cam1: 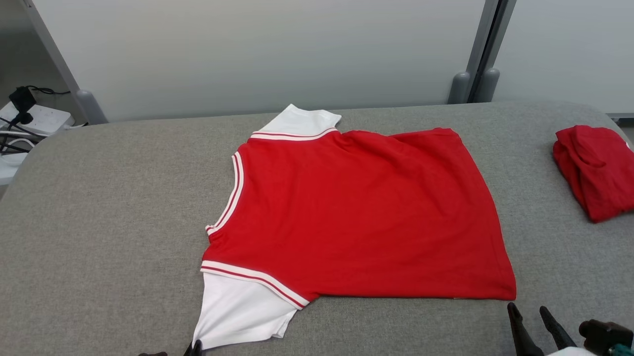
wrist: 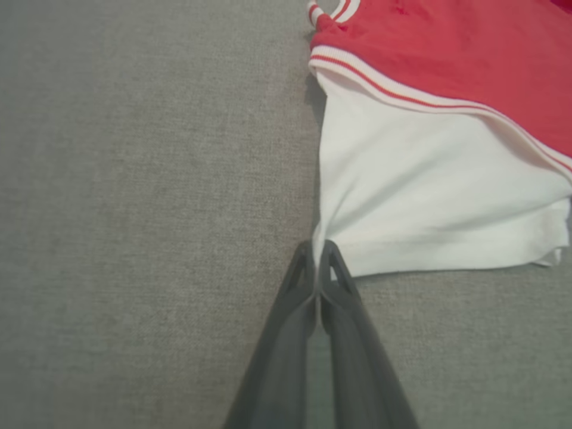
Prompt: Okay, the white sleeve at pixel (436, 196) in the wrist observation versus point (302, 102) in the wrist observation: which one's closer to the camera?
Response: the white sleeve at pixel (436, 196) in the wrist observation

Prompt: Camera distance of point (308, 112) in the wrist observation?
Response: 15.1 cm

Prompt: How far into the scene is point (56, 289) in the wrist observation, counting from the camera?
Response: 10.7 cm

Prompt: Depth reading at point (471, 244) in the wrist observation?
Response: 11.8 cm

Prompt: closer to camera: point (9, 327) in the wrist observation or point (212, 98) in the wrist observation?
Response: point (9, 327) in the wrist observation

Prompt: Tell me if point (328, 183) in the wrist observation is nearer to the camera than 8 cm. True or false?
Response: false

